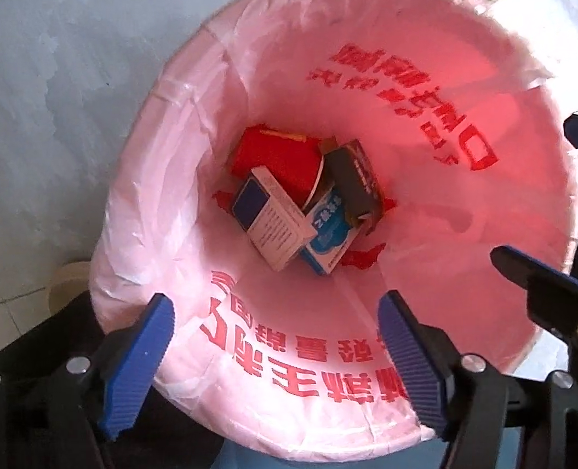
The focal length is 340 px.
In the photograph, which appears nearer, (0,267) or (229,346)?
(229,346)

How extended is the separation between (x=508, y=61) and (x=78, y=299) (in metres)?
0.351

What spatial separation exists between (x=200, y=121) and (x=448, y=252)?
224mm

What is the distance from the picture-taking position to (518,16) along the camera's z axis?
0.399 meters

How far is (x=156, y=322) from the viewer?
0.104m

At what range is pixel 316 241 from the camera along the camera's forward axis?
338 mm

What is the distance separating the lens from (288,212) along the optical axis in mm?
309

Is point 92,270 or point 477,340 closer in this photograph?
point 92,270

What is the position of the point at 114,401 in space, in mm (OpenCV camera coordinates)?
(-41, 41, 66)

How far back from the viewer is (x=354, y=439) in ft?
0.554

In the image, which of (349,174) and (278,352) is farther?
(349,174)

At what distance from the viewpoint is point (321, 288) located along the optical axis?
12.63 inches

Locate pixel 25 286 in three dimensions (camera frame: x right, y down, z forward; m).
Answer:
(-0.367, 0.080, 0.362)

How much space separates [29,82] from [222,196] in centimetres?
30.6

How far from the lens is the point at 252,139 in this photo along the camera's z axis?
1.086 feet

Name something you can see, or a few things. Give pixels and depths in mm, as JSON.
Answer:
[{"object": "red pack", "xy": [279, 159], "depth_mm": 329}, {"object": "dark box", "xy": [353, 181], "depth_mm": 340}, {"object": "light blue box", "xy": [328, 238], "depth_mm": 346}, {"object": "pink bag", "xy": [471, 288], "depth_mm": 229}]

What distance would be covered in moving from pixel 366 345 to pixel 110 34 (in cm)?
43.4

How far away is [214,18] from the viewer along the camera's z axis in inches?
4.00
